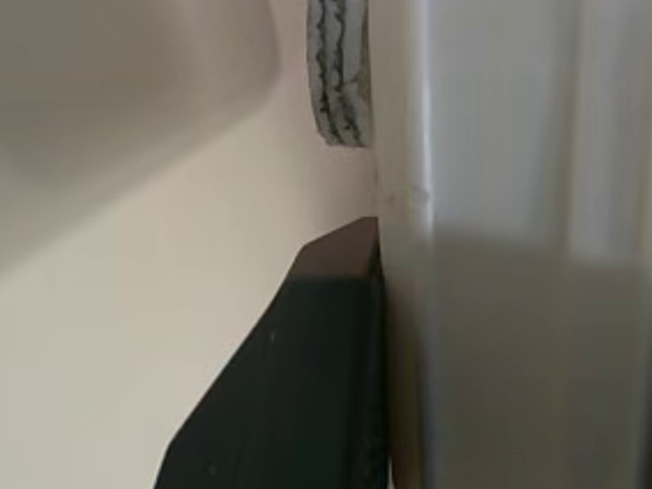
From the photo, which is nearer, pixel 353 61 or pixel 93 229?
pixel 353 61

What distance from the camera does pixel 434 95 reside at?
2.91 inches

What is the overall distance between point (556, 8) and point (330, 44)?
2.1 centimetres

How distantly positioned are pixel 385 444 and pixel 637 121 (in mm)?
35

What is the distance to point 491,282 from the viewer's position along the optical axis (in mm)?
76

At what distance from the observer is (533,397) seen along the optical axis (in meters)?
0.078

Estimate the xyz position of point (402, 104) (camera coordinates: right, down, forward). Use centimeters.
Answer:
(0.6, -1.2, 7.5)

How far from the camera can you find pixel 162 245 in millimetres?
182

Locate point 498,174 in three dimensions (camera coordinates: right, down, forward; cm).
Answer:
(1.4, -0.6, 7.4)

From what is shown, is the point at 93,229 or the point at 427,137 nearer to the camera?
the point at 427,137

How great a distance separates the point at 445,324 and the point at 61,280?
96 mm

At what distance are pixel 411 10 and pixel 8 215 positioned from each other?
9.3 cm

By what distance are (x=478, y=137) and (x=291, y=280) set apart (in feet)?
0.066

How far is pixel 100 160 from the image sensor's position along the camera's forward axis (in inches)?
6.55

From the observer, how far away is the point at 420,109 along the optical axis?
74mm

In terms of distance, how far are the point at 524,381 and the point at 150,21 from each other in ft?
0.428

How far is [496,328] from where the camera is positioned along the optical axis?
77 mm

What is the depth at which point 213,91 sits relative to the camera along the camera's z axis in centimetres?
20.2

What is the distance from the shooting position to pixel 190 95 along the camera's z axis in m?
0.194

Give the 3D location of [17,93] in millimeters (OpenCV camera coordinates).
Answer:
(-48, -24, 150)
